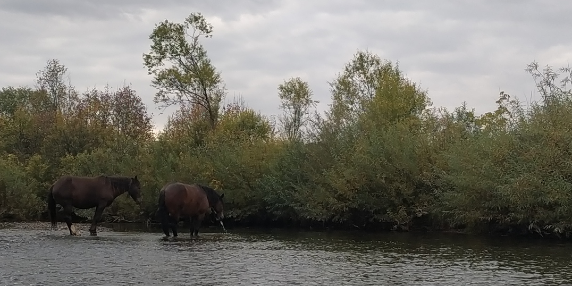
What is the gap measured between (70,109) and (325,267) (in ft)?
134

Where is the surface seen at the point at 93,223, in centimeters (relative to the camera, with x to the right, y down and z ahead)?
(-672, 280, 2433)

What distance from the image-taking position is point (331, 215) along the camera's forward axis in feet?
91.8

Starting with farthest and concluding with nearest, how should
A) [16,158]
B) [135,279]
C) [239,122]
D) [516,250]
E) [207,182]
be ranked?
1. [239,122]
2. [16,158]
3. [207,182]
4. [516,250]
5. [135,279]

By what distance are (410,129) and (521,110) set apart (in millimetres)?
6724

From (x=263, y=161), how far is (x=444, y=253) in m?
15.2

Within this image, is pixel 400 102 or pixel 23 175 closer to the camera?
pixel 23 175

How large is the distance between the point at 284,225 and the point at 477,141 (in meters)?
10.2

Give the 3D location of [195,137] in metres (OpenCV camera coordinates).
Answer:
(-4.92, -0.27, 38.41)

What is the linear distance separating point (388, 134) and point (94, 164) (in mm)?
16762

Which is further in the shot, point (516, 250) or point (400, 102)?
point (400, 102)

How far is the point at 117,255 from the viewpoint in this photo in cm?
1580

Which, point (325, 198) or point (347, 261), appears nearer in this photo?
point (347, 261)

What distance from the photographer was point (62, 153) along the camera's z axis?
42142mm

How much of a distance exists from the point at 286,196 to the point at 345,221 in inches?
101

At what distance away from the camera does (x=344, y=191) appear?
2704 cm

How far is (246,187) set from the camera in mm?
31417

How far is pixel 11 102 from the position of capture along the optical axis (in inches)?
2845

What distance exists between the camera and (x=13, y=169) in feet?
111

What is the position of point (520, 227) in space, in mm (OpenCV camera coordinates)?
(7357, 2690, 23655)

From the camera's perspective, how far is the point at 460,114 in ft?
98.2

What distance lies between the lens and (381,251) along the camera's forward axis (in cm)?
1793

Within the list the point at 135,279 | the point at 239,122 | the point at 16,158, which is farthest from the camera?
the point at 239,122
